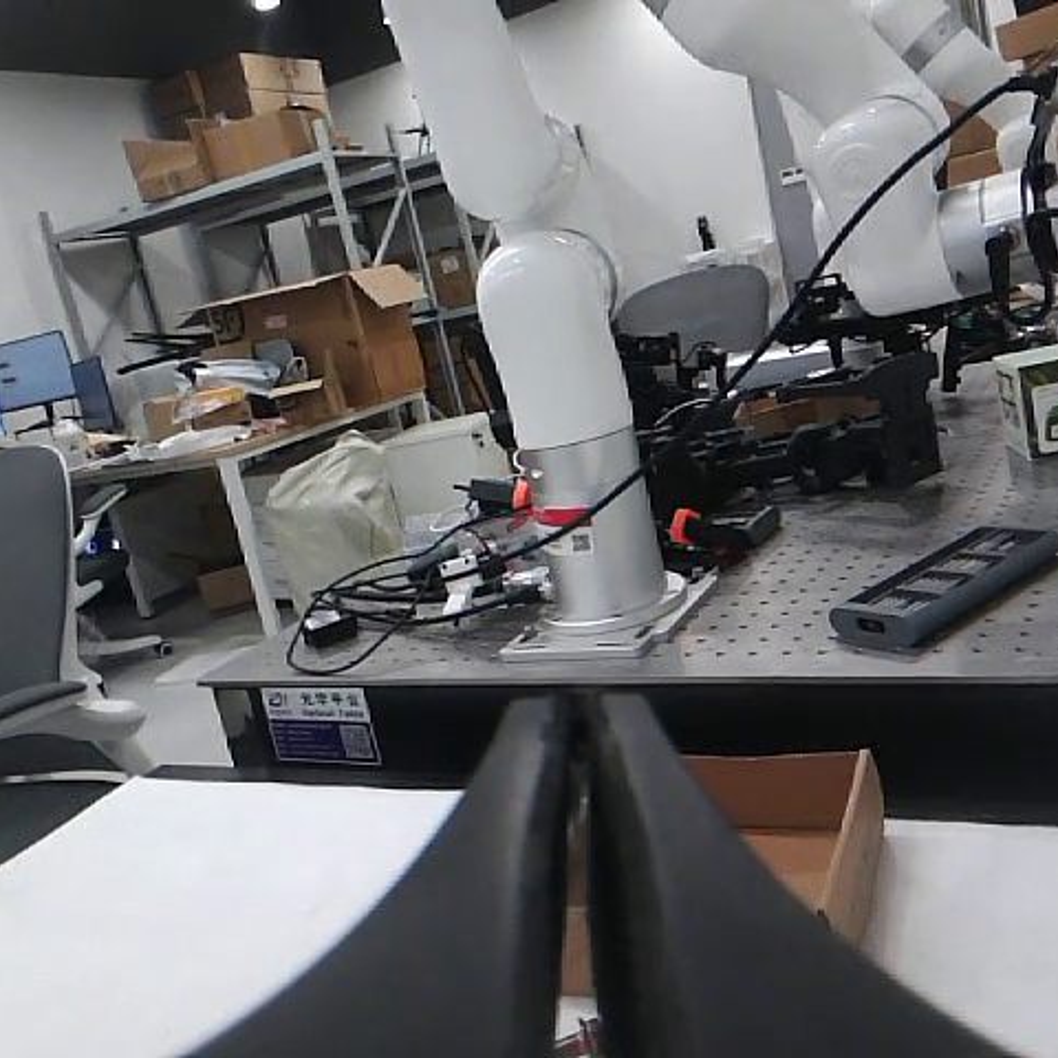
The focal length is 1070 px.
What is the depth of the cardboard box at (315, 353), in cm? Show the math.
True size ≈ 53.8 cm
Edges: (299, 284), (330, 418)
Size in pixels = √((330 - 299)² + (418 - 284)²) = 138 px
Depth = focal length × true size / size in pixels = 1070 × 53.8 / 138 = 417.1 cm
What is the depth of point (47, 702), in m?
1.565
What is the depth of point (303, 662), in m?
0.982
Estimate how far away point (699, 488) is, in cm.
119.2
